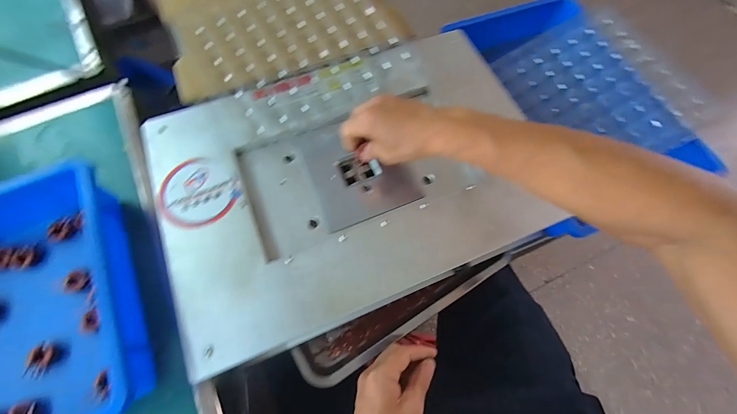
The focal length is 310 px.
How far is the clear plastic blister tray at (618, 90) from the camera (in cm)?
54.6
